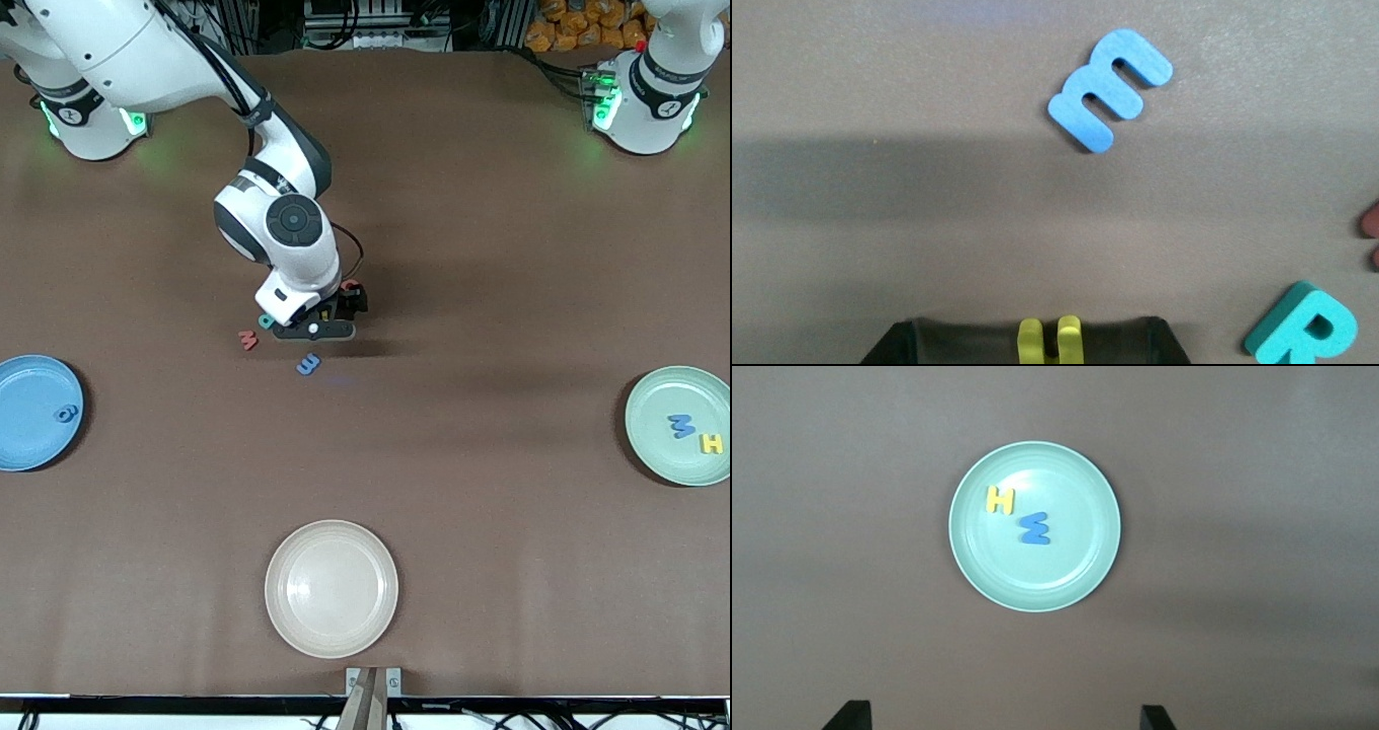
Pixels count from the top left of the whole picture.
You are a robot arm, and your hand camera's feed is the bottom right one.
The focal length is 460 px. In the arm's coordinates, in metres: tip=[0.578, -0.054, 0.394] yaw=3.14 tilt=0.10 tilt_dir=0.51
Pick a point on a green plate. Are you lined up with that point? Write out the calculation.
Green plate: pixel (1067, 574)
Where the gripper would land: (1056, 561)
Offset right in the picture ≈ 0.014 m
Offset up in the picture ≈ -0.016 m
Picture right, in the arm's axes = (cos(yaw), sin(yaw)) = (cos(3.14), sin(3.14)) = (-1.000, 0.002)
Picture up, in the arm's axes = (-sin(yaw), cos(yaw)) = (-0.002, -1.000)
Move = offset right × picture right + offset up × picture up = 0.014 × (-1.000, 0.002) + (-0.016) × (-0.002, -1.000) = (-0.014, 0.016) m
Goal = tip + move = (0.578, -0.054) + (-0.014, 0.016) = (0.564, -0.038) m
Distance to move = √((-0.014)² + 0.016²) = 0.021 m
Lined up (within 0.02 m)? 0.021 ≥ 0.02, so no
